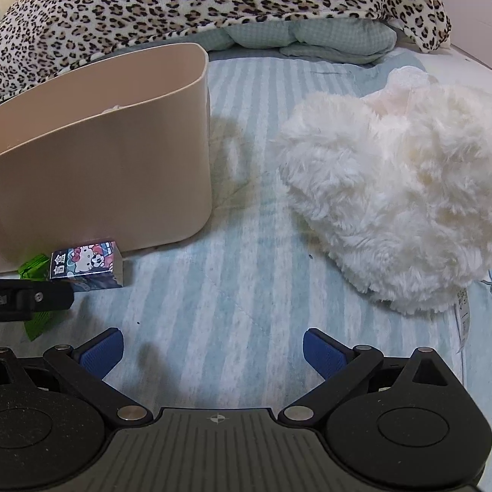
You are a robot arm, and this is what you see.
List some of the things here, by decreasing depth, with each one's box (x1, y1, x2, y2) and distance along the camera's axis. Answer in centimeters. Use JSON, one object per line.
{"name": "green plastic packet", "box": [18, 254, 53, 341], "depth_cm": 18.5}
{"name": "small Hello Kitty box", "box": [49, 241, 123, 291], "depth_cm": 17.9}

